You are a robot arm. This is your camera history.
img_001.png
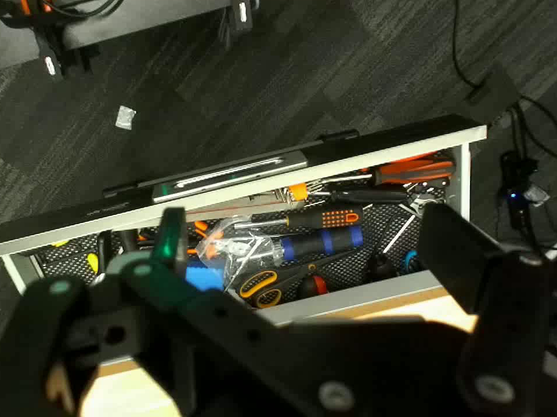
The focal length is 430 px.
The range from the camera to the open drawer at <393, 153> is 57 centimeters.
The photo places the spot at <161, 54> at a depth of 119 centimeters.
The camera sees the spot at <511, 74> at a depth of 141 centimeters.
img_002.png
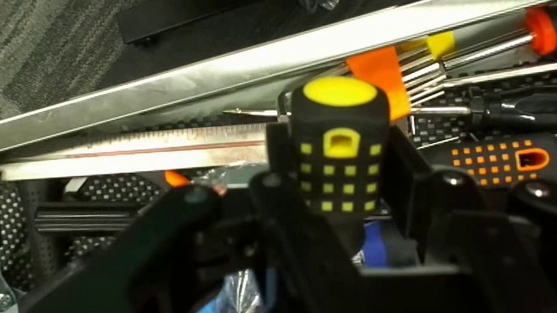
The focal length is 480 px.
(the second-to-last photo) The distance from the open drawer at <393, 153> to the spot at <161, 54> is 87 centimeters.
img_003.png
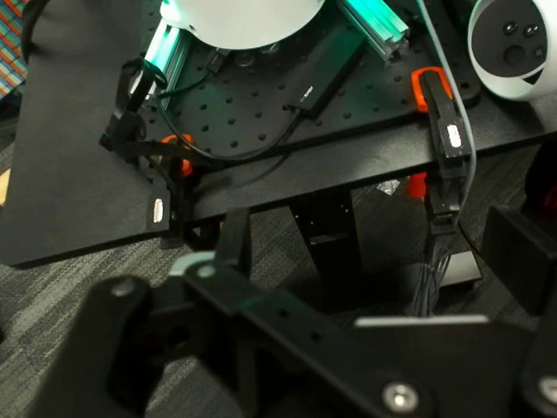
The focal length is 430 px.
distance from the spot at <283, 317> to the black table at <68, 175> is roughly 47 centimeters
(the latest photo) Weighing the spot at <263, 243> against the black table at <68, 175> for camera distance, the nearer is the black table at <68, 175>.
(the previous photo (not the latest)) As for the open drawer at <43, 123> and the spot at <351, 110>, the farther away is the open drawer at <43, 123>.
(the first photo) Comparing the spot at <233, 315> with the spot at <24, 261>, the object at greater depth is the spot at <24, 261>.
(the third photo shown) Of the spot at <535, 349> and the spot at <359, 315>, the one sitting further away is the spot at <359, 315>.
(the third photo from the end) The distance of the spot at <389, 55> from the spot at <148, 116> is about 74 centimeters.
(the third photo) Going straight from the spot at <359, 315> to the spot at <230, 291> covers 97 centimeters.
